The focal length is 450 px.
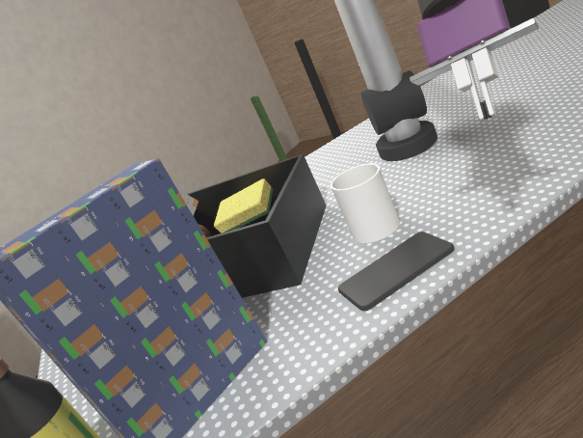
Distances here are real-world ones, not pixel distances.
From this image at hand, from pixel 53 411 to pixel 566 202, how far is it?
691mm

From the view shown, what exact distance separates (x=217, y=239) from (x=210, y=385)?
0.225 m

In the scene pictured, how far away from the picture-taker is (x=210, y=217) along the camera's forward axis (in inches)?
39.37

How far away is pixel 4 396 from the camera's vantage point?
0.455 meters

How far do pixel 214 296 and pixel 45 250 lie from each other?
0.202 meters

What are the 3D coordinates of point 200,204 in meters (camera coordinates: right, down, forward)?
(-0.197, -0.032, 0.987)

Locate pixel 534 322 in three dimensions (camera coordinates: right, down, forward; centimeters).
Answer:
(82.6, 35.3, 154.9)

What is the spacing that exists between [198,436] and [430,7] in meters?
0.536

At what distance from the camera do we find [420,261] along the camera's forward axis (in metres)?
0.618

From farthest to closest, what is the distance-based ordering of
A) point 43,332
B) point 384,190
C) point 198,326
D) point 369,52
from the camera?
point 369,52 > point 384,190 > point 198,326 > point 43,332

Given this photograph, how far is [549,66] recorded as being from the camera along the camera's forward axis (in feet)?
3.520

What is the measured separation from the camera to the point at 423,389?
1.506 meters

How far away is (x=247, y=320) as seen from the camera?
598 millimetres

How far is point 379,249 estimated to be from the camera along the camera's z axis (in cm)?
70.5

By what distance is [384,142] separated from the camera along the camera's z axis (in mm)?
998

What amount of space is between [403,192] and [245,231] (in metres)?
0.321

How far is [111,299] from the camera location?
1.560 feet

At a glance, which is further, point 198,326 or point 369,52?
point 369,52

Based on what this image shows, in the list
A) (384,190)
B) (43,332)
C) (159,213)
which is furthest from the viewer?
(384,190)

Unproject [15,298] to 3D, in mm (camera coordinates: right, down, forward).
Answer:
(-253, 73, 415)

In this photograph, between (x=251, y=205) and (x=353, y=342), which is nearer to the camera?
(x=353, y=342)

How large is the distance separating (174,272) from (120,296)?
0.067 meters

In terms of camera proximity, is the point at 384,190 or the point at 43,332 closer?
the point at 43,332
